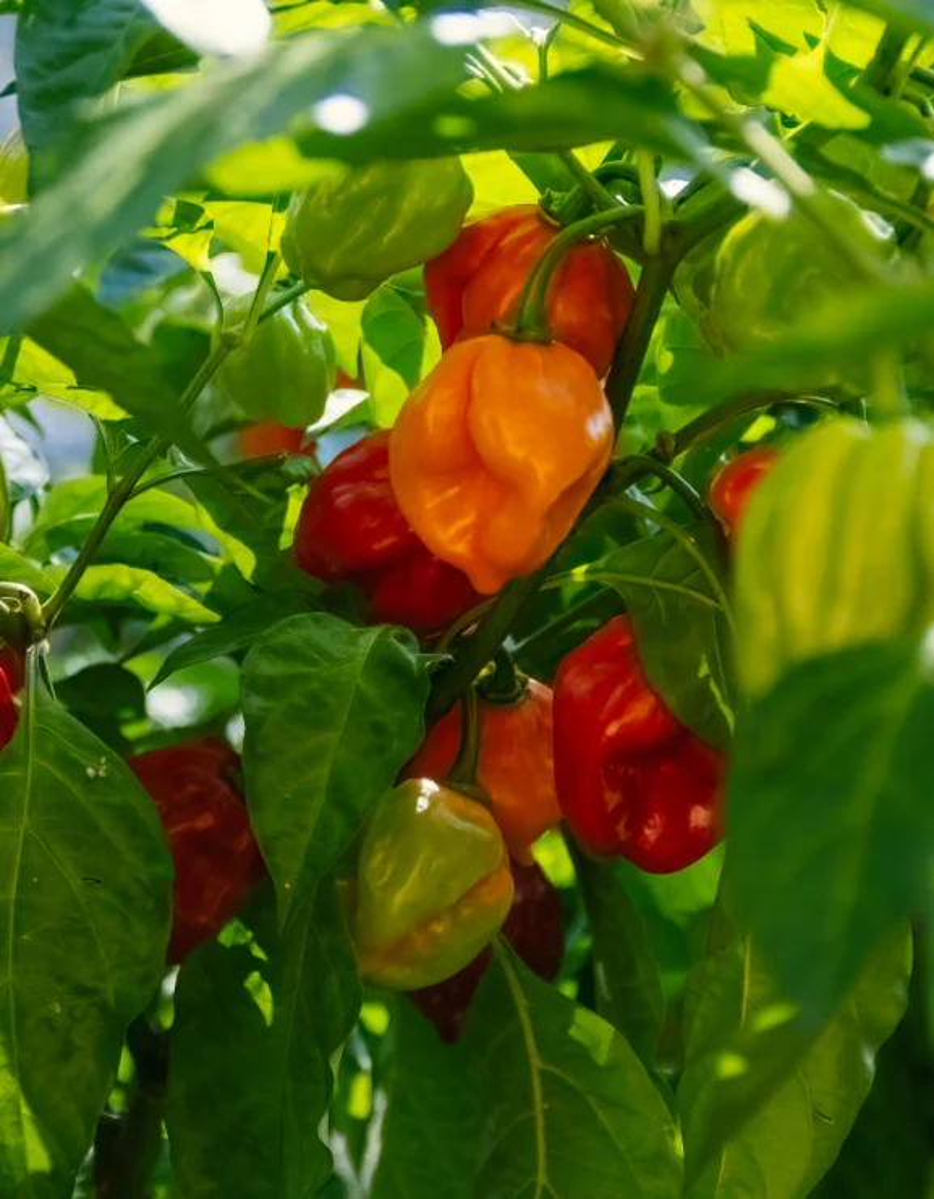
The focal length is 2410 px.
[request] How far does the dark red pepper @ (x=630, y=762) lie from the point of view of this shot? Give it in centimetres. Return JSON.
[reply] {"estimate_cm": 51.4}
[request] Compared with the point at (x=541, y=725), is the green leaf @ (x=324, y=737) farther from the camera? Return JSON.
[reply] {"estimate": false}
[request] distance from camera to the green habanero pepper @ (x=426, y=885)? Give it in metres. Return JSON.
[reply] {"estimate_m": 0.466}
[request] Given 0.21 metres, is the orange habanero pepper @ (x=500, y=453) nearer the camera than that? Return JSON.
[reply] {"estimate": false}
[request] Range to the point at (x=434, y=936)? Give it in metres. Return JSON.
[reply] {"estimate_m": 0.474}
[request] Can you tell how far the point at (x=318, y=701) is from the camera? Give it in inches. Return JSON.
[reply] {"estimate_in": 17.1}
